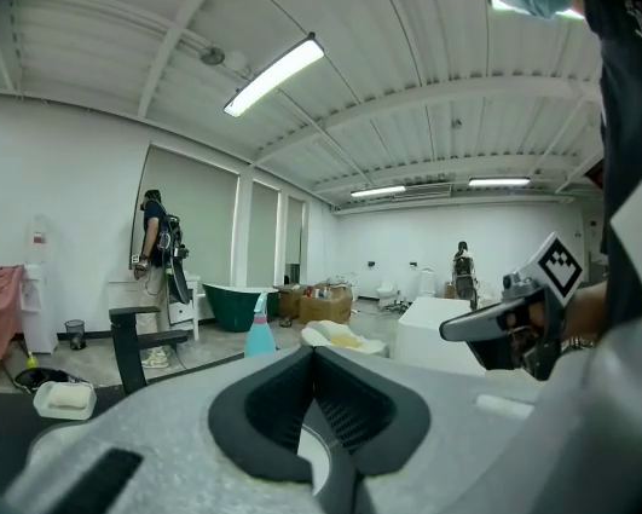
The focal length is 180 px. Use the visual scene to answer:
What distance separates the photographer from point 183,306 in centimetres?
179.2

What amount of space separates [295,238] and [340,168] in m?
1.93

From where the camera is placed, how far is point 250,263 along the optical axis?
10.776ft

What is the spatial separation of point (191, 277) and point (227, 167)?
197.2 cm

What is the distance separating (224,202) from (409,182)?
388.6 centimetres

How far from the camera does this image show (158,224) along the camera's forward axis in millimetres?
1318

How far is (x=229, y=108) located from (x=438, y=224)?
4.69 meters

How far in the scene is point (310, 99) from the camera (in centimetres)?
179.7

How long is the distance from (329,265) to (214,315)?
139.73 inches

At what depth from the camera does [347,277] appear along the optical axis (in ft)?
17.16

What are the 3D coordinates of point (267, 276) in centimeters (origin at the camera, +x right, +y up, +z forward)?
(-109.4, -40.0, 364.8)

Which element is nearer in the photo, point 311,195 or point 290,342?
point 290,342

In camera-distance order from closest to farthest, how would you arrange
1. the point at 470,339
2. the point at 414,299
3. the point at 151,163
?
1. the point at 470,339
2. the point at 151,163
3. the point at 414,299

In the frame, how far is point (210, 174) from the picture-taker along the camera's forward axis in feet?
8.48

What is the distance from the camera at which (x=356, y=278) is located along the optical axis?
5.16 meters

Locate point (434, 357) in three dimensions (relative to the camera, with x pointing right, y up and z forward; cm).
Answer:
(96.6, -84.6, 130.0)

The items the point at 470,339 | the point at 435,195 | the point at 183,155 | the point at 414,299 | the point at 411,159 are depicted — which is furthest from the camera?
the point at 414,299

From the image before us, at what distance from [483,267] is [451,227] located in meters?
1.20

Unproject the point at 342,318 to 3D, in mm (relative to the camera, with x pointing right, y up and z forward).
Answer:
(377, -1058, 3031)

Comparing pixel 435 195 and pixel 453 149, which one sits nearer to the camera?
pixel 453 149

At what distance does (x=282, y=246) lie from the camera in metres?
3.86

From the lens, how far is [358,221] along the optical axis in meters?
5.14

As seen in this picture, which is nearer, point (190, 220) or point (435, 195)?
point (190, 220)
